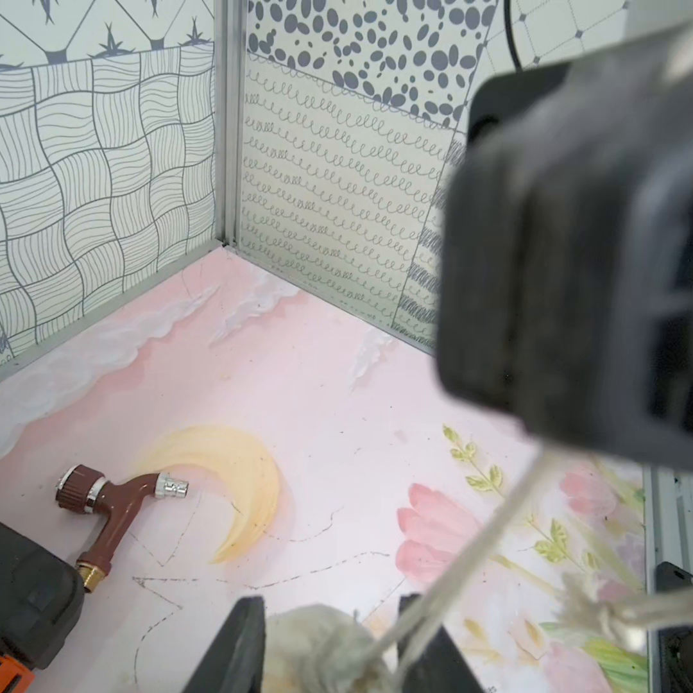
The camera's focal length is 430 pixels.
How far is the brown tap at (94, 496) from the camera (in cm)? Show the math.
True size ≈ 7.1 cm
Edge pixels: (68, 470), (127, 528)
Size in pixels = √((127 − 68)² + (528 − 470)²) = 83 px
Distance from the camera = focal length × true size ÷ size in pixels = 430 × 7.1 ÷ 83 = 36.8 cm
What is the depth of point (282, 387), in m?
0.556
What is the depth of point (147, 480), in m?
0.414
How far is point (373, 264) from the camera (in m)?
0.707
